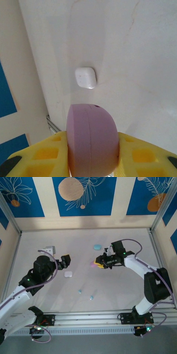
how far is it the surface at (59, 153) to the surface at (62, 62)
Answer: 36.1 cm
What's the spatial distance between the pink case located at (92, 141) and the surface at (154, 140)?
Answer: 18.2 cm
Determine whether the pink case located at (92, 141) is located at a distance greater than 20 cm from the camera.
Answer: nope
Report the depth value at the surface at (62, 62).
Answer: 40.9 cm
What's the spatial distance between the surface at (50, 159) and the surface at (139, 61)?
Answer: 17.6 cm
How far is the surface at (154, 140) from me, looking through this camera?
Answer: 21.6 cm
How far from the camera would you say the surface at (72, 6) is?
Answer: 29.1 cm
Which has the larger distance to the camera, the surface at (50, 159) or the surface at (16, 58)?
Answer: the surface at (16, 58)
